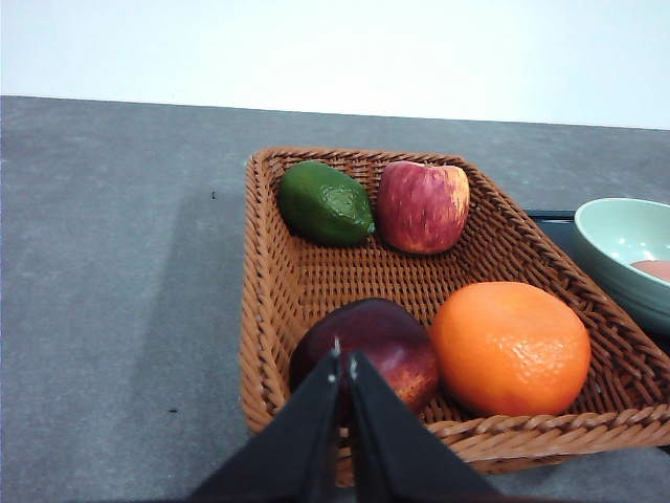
Does the dark red apple near 422,199 fit in 0.1 m of space side to side? Return JSON.

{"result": true}

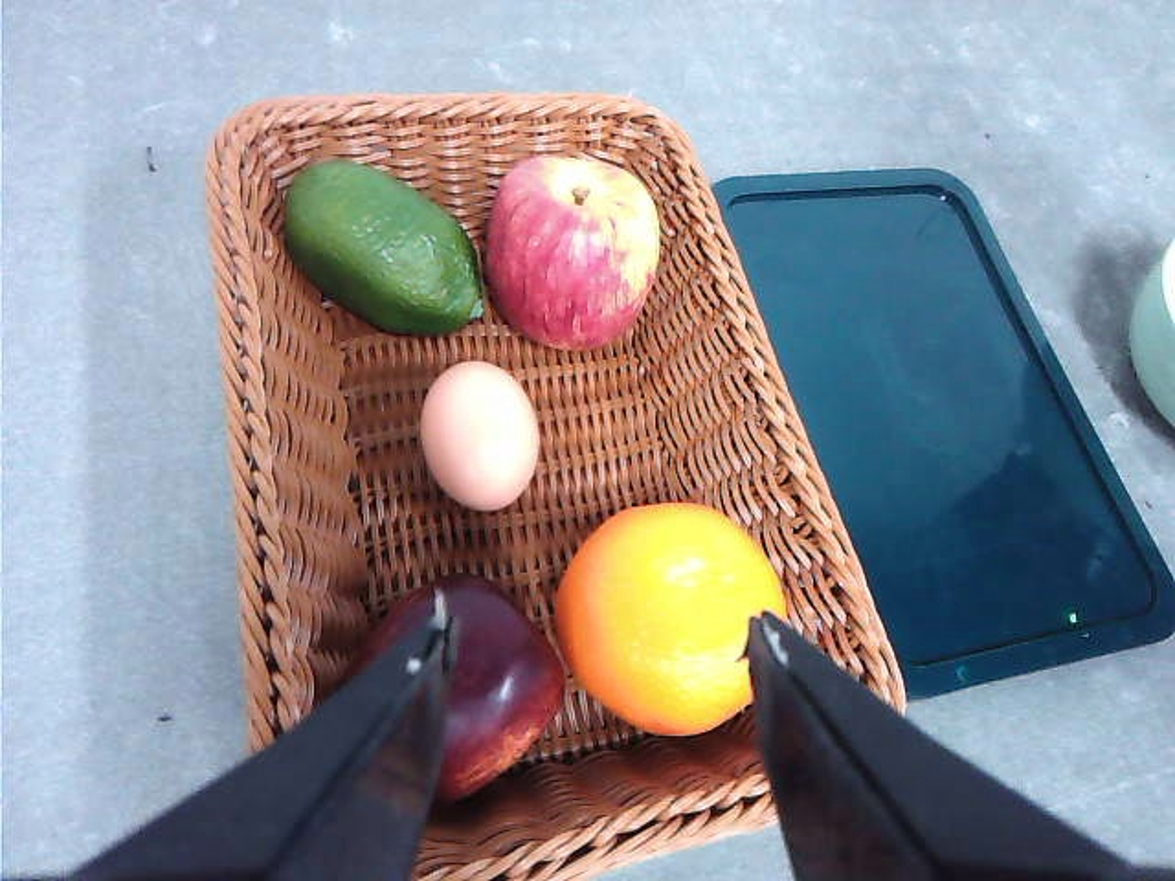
Does the egg near 480,426 fit in 0.022 m of space side to side? Return JSON.

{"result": false}

